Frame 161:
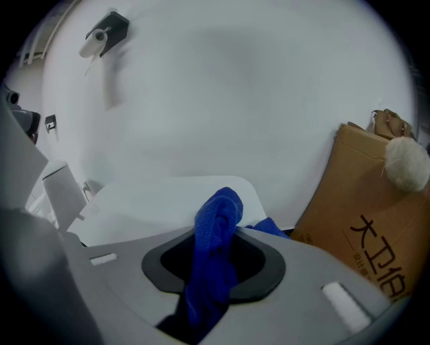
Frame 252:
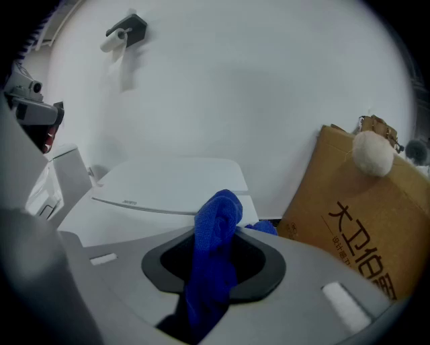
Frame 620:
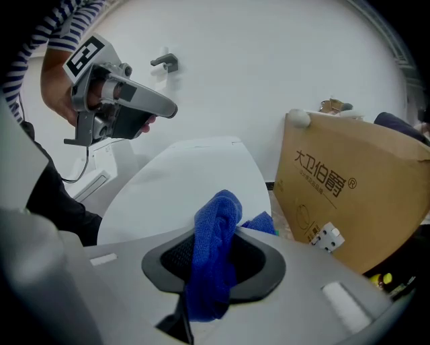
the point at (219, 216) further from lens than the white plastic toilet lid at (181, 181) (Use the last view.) no
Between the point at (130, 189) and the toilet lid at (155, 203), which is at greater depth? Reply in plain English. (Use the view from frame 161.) Looks like the point at (130, 189).
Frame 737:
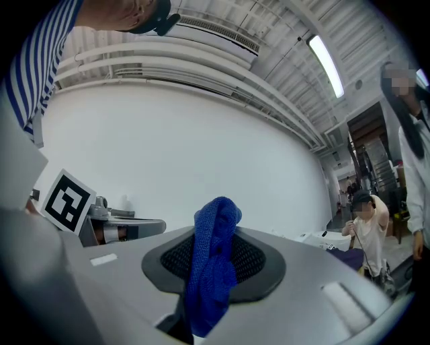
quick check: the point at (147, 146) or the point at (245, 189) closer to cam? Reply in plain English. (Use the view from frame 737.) The point at (147, 146) sits closer.
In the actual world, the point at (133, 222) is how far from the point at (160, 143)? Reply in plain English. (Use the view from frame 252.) ~0.376 meters
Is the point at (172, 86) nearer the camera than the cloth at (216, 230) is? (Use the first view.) no
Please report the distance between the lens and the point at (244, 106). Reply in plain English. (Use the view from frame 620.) 0.619 meters, roughly.
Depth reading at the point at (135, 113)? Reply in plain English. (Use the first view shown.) Estimated at 0.264 meters.
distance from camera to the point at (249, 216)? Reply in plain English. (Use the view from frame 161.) The camera is 0.139 meters from the point at (249, 216).
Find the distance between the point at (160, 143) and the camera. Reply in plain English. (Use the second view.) 0.409 meters, roughly.
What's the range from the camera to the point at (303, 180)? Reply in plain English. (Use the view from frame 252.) The depth is 0.414 meters.
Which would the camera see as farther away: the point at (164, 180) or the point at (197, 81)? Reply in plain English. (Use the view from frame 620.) The point at (197, 81) lies farther out.
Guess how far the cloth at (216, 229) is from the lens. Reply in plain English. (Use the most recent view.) It's roughly 0.090 meters from the lens.
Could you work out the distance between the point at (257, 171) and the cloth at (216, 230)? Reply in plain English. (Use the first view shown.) roughly 0.296 meters
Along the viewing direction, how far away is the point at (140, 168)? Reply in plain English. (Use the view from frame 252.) Its depth is about 0.261 meters.
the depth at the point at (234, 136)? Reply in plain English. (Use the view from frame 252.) The point at (234, 136) sits about 0.375 meters away.
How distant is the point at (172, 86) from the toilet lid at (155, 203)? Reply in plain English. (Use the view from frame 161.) Roughly 0.311 meters.
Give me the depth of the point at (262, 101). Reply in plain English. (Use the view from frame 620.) Roughly 0.585 meters.
